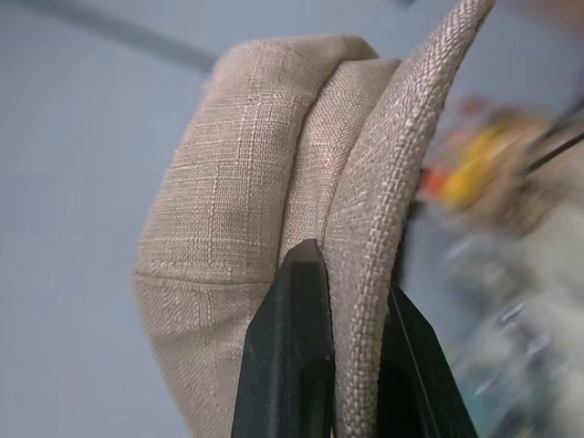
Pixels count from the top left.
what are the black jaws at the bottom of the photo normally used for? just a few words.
gripping and picking things up

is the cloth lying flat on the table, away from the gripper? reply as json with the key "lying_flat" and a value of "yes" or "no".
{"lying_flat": "no"}

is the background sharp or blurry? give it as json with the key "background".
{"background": "blurry"}

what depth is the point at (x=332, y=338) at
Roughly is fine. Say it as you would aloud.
Six centimetres.

